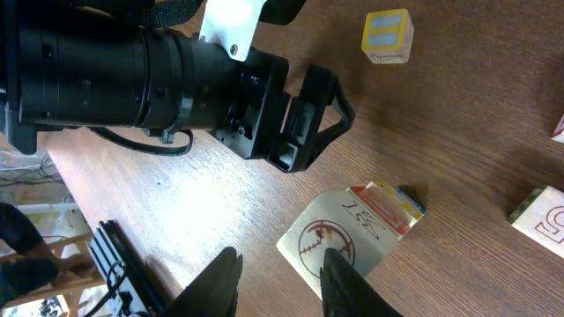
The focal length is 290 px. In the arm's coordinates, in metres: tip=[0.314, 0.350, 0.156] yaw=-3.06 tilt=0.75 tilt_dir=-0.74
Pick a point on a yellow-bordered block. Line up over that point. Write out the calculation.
Yellow-bordered block: pixel (389, 25)
Spot straight below the gripper: (389, 217)
Offset right in the image ≈ 0.012 m
Offset up in the image ≈ 0.145 m
Image right, in the arm's axes = (cos(yaw), sin(yaw)) = (cos(-3.06), sin(-3.06)) = (-0.997, -0.082)
Image up, in the arm's axes = (-sin(yaw), cos(yaw)) = (0.082, -0.997)
Move = offset right · image right + offset up · image up = 0.012 · (-0.997, -0.082) + 0.145 · (0.082, -0.997) = (0.000, -0.146) m
New position = tip + move = (0.314, 0.350) + (0.000, -0.146) = (0.314, 0.204) m
Length of the move = √(0.000² + (-0.146)²) = 0.146 m
Lined up before moving (within 0.02 m)? 0.146 ≥ 0.02, so no
